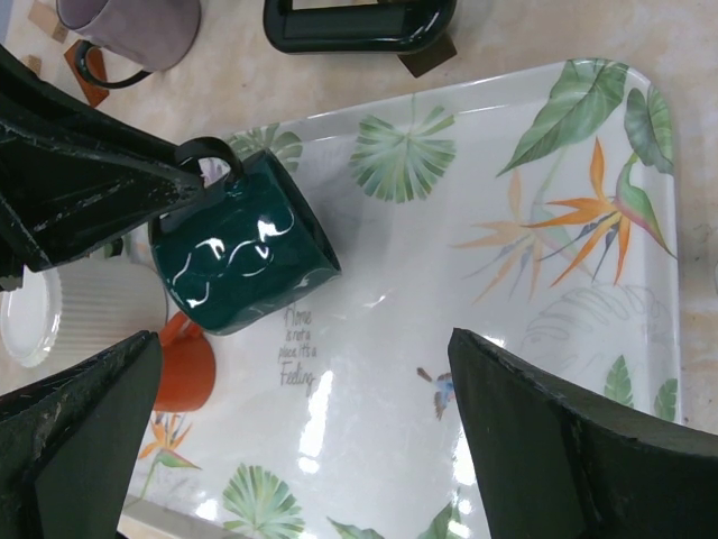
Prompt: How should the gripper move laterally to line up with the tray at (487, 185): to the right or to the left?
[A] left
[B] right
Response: B

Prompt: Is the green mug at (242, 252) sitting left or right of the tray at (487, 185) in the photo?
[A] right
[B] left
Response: B

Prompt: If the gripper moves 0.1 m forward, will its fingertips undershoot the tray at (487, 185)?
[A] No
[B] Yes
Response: B

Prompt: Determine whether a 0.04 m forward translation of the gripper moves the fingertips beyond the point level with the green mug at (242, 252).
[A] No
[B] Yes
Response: A

